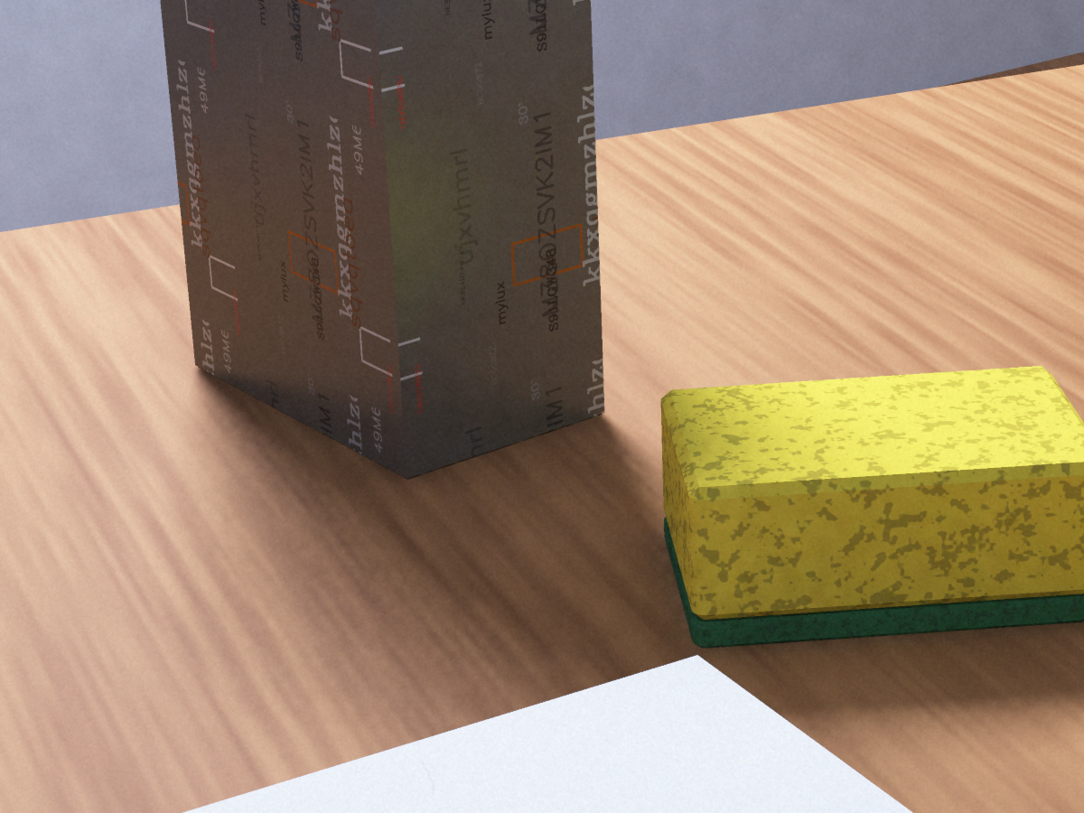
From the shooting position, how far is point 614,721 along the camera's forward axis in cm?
45.4

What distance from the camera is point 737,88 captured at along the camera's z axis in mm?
4046

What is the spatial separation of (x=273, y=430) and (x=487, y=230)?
8.1 centimetres

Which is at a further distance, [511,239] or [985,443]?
[511,239]

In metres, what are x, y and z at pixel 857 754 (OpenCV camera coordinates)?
(0.059, 0.065, 0.512)

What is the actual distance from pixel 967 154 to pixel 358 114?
0.298 meters

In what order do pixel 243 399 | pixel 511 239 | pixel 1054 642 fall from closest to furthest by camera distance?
pixel 1054 642 < pixel 511 239 < pixel 243 399

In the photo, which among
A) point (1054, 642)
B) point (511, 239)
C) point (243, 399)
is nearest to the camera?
point (1054, 642)

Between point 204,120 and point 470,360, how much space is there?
0.094m

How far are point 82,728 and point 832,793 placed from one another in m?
0.170

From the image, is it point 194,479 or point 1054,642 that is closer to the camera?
point 1054,642

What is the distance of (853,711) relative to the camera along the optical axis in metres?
0.527

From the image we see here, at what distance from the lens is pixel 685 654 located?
551mm

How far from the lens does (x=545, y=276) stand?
2.113 feet

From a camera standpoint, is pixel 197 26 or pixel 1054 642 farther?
pixel 197 26

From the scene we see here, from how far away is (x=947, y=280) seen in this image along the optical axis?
74.7cm

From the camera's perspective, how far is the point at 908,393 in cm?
58.1

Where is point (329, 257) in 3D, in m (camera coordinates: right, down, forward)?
(-0.050, -0.035, 0.638)

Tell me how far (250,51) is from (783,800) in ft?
0.917

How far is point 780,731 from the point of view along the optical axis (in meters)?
0.449

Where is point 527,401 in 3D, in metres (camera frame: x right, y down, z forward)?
(-0.004, -0.001, 0.652)

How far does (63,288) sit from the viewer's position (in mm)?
770
